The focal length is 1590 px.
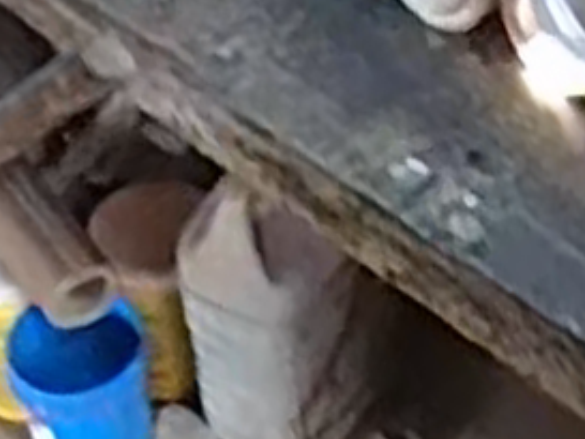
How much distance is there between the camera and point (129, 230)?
111.0cm

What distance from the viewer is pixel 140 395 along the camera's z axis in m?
1.15

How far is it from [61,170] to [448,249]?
2.025ft

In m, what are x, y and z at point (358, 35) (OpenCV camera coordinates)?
(0.027, -0.077, 0.663)

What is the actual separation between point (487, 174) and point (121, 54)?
0.17 meters

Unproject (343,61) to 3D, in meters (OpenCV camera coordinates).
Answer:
(0.021, -0.065, 0.655)

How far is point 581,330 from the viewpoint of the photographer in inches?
21.75

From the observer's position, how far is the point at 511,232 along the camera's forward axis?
587mm

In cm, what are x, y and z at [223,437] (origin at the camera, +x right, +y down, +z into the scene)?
(-4.6, 15.0, 112.6)

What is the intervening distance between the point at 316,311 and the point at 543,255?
0.48 metres

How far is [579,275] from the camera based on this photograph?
566 mm

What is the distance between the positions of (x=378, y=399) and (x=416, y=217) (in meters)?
0.58

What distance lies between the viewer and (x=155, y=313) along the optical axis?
1114mm

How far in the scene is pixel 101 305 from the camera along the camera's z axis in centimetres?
105.9

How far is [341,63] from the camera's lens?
0.66 m

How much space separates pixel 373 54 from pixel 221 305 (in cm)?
40.6

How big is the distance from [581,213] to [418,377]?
1.975 ft

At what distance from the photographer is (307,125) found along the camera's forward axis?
630 millimetres
